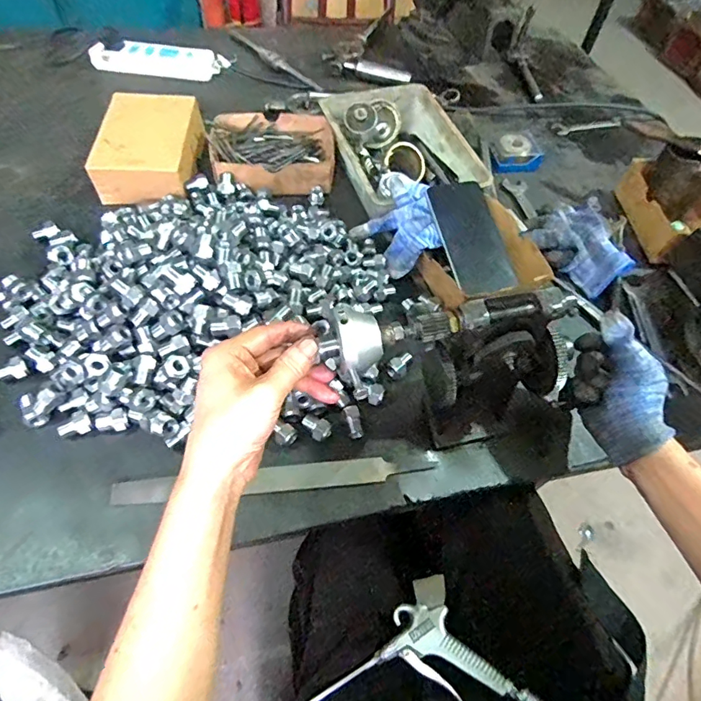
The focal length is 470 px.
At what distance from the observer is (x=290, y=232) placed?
54.7cm

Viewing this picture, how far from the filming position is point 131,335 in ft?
1.516

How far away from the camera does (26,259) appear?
1.954 ft

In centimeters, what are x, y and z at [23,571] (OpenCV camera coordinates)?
(-27.9, 18.9, 40.0)

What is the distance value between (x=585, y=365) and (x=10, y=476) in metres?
0.555

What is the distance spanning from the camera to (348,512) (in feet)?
1.469

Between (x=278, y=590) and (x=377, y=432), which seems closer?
(x=377, y=432)

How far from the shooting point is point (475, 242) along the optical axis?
59.5cm

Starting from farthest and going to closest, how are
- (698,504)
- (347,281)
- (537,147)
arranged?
(537,147)
(347,281)
(698,504)

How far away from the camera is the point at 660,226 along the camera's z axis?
63.4cm

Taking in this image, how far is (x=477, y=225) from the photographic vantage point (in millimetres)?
603

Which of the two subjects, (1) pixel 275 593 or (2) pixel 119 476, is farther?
(1) pixel 275 593

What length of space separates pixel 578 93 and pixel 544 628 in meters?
0.934

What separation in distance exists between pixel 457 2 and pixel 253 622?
124.3 centimetres

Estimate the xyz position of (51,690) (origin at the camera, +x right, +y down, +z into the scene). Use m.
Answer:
(-0.242, 0.275, 0.379)

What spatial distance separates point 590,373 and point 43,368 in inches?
21.44

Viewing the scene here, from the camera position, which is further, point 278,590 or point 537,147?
point 278,590

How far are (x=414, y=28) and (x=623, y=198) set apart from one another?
22.49 inches

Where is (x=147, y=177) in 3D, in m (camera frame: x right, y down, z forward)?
(-0.266, -0.227, 0.611)

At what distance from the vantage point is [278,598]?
949mm

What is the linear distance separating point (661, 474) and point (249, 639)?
0.791 m

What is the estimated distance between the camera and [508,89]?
2.983 feet

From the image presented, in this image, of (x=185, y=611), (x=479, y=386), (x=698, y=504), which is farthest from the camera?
(x=479, y=386)
